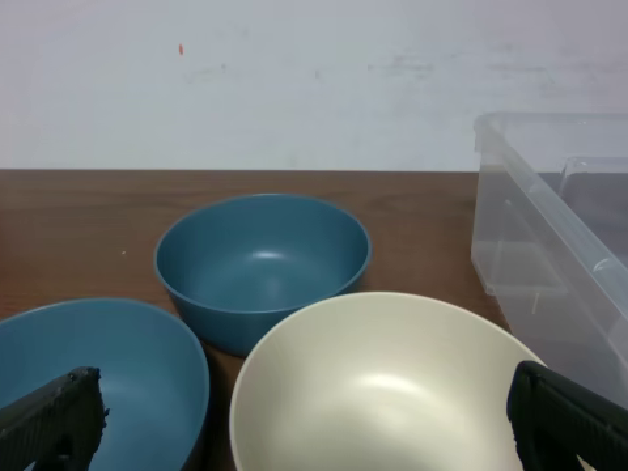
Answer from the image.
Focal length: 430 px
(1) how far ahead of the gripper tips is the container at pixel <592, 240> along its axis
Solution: Around 0.107 meters
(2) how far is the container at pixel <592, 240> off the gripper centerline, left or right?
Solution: Right 0.139 meters
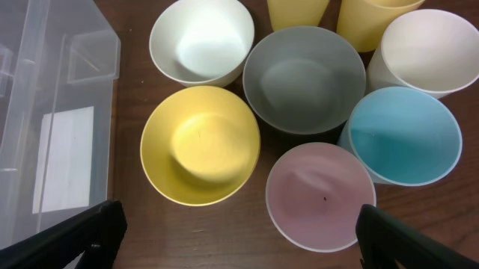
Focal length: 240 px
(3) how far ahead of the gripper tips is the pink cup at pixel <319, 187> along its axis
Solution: Around 0.132 meters
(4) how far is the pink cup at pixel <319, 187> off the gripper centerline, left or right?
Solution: Right 0.084 meters
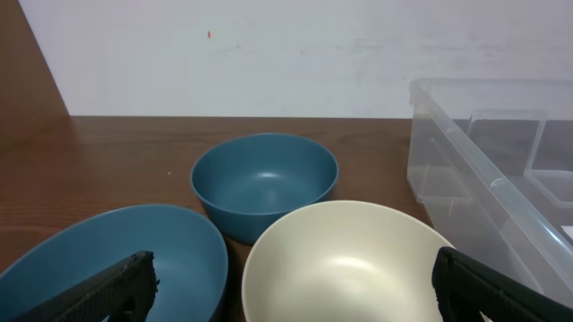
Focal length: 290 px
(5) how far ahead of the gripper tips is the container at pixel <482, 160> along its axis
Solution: Around 0.114 meters
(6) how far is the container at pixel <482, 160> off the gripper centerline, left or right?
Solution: Right 0.138 meters
